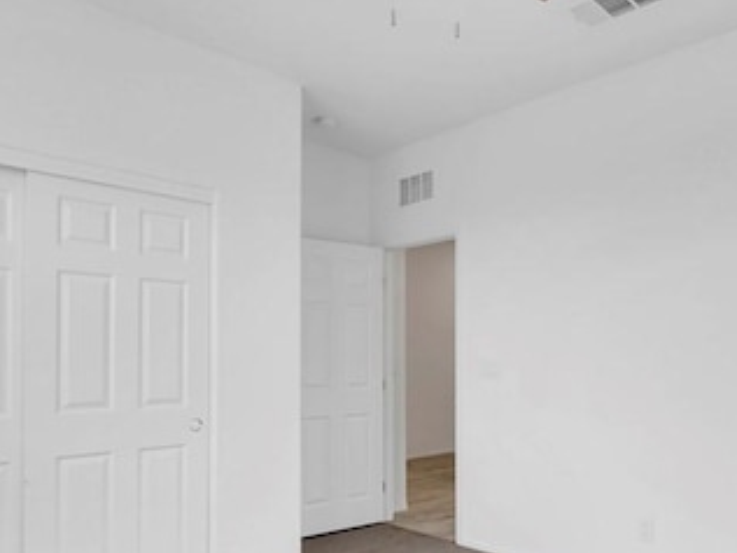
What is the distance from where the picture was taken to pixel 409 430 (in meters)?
7.78

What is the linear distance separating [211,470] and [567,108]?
2.91 m

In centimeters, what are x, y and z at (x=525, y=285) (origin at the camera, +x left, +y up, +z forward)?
(-102, -7, 405)

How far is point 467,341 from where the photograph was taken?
4436mm

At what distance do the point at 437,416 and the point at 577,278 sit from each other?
4750mm

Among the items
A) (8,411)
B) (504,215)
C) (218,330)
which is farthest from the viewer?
(504,215)

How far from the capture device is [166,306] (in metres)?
3.47

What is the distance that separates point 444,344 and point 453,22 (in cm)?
552

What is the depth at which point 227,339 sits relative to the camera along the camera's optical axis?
3618 mm

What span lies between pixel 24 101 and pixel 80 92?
0.81ft

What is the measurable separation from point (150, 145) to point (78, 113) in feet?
1.09

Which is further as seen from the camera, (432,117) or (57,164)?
(432,117)

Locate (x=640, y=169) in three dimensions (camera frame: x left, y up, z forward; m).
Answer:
(-1.51, 0.59, 3.50)

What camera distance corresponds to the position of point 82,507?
10.3 ft

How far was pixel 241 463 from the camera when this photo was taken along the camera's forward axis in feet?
11.8

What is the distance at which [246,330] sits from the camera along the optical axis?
3.69 meters

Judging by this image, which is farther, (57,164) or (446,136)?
(446,136)

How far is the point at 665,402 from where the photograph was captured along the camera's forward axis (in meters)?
3.22

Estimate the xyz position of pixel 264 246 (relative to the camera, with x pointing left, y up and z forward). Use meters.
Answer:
(0.56, 0.15, 3.83)

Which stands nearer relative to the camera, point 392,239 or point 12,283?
point 12,283

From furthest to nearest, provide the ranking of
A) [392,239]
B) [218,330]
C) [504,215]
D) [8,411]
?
[392,239] > [504,215] > [218,330] > [8,411]

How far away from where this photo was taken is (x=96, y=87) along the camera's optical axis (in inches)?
133

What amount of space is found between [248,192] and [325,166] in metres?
1.43
